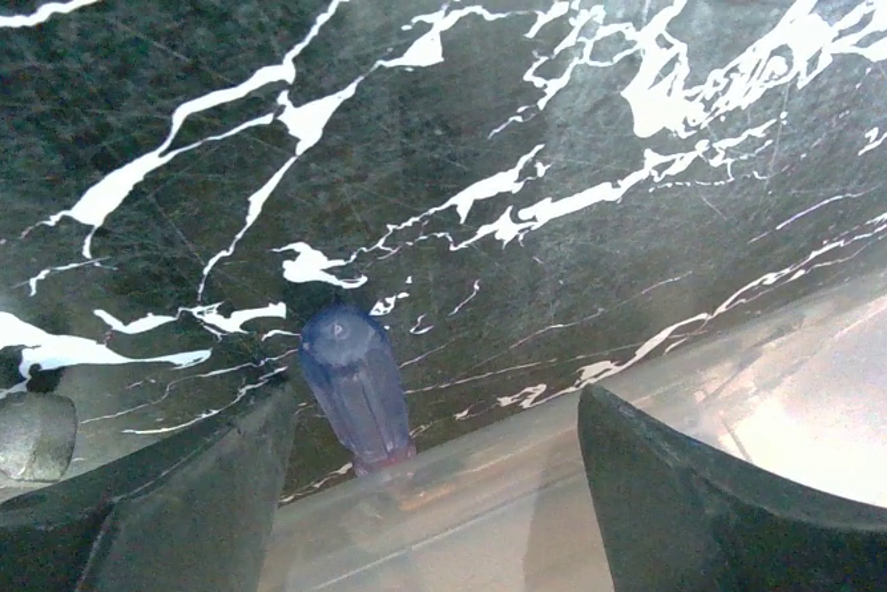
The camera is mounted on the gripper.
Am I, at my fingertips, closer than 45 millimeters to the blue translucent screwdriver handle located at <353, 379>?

yep

